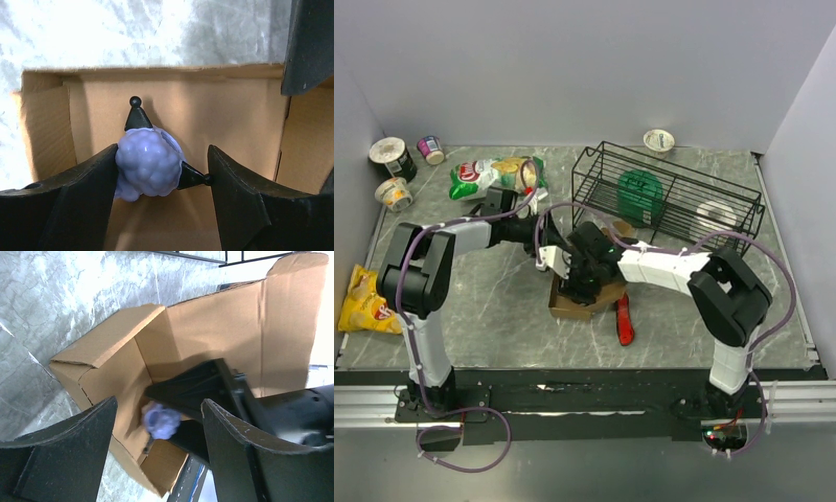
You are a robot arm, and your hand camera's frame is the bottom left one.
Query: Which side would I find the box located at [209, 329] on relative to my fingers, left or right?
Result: Right, judging by the image.
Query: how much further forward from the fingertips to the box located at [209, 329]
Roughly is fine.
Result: Something like 8 centimeters.
